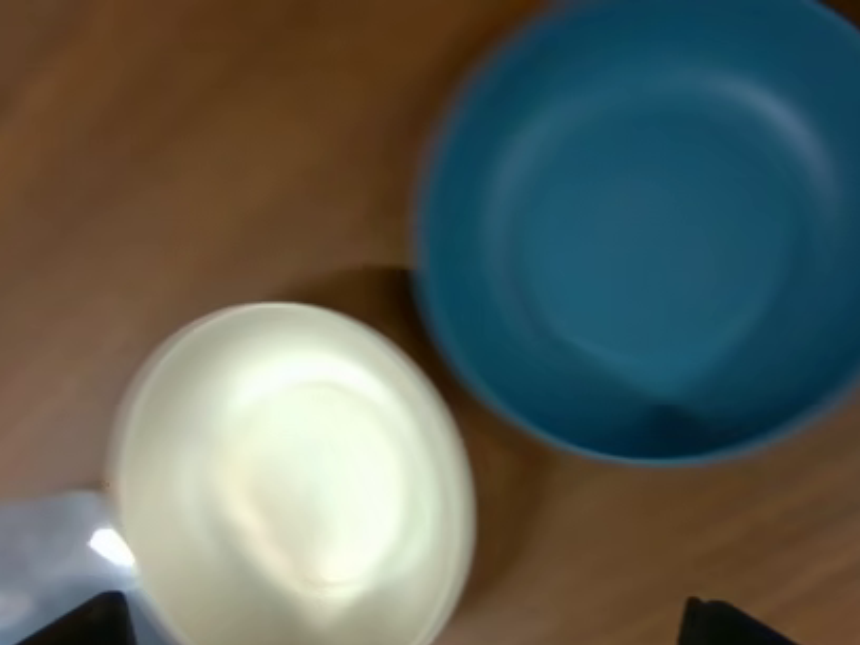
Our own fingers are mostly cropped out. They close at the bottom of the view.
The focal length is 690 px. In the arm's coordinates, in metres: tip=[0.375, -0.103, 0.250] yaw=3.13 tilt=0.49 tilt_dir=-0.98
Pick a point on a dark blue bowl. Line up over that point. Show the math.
Dark blue bowl: pixel (679, 199)
Going straight down, the gripper lands at: (569, 444)
Error right in the image ≈ 0.047 m
Error up in the image ≈ 0.115 m
Image right, in the arm's axes = (cos(yaw), sin(yaw)) = (cos(3.13), sin(3.13)) = (-1.000, 0.012)
Image up, in the arm's axes = (-sin(yaw), cos(yaw)) = (-0.012, -1.000)
Move = error right × image right + error up × image up = 0.047 × (-1.000, 0.012) + 0.115 × (-0.012, -1.000) = (-0.048, -0.114) m
New position = tip + move = (0.375, -0.103) + (-0.048, -0.114) = (0.327, -0.217) m
Length of the move = √((-0.048)² + (-0.114)²) = 0.124 m
Lined up already (within 0.02 m)? 0.124 ≥ 0.02, so no
